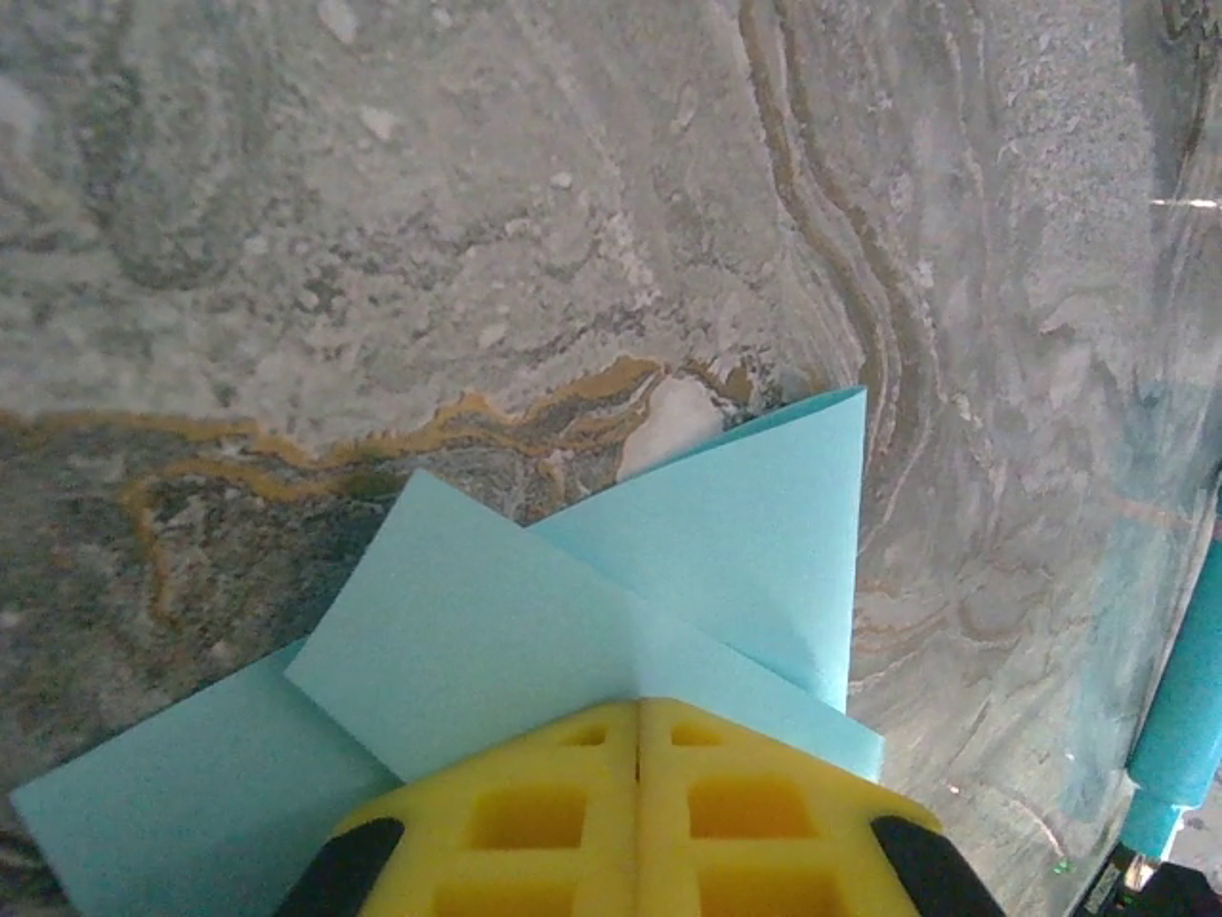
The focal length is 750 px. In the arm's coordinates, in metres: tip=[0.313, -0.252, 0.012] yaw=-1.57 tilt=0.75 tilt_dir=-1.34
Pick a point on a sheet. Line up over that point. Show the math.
Sheet: at (573, 612)
Going straight down, the gripper lands at: (624, 736)
Offset right in the image: about -0.011 m
Offset up in the image: about 0.023 m
Image right, in the arm's axes = (cos(yaw), sin(yaw)) = (cos(-1.57), sin(-1.57)) = (0.001, -1.000)
Image up, in the arm's axes = (-sin(yaw), cos(yaw)) = (1.000, 0.001)
Move = offset right * image right + offset up * image up = -0.011 * (0.001, -1.000) + 0.023 * (1.000, 0.001) = (0.023, 0.011) m
Target = tip + move = (0.313, -0.252) + (0.023, 0.011) = (0.336, -0.241) m
Distance to move = sqrt(0.023^2 + 0.011^2) = 0.025 m
Lined up already (within 0.02 m)? 0.025 >= 0.02, so no
